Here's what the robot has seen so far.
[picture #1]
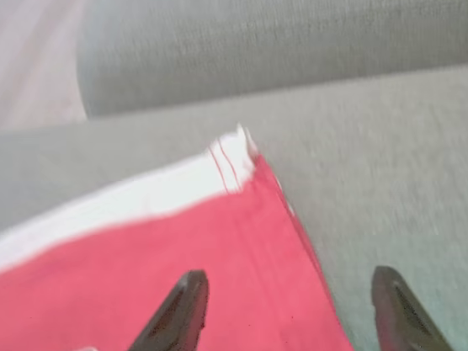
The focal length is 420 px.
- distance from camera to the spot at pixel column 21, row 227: 21.9cm.
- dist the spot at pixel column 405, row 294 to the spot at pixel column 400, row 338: 1.2cm.
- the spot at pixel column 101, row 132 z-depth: 25.9cm.
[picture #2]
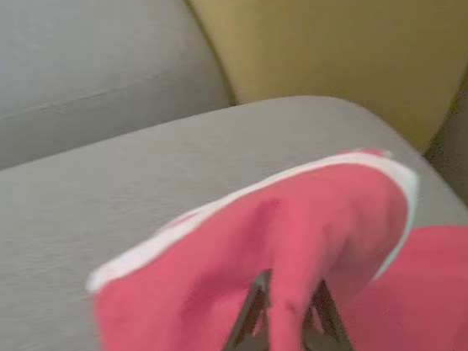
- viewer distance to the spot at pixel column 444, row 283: 21.2cm.
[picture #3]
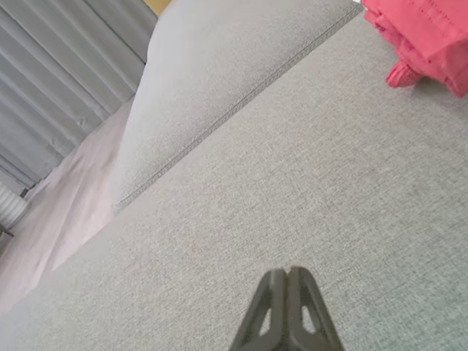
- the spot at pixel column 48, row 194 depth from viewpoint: 326.0cm.
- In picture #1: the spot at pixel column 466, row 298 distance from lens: 11.7cm.
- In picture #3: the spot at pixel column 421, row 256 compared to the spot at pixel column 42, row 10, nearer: The spot at pixel column 421, row 256.
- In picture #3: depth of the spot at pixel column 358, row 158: 22.6cm.
